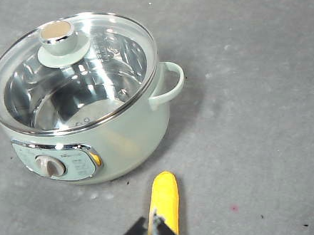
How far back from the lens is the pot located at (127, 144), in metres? 0.418
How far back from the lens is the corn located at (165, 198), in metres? 0.418
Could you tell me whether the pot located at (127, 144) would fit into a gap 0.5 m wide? Yes.
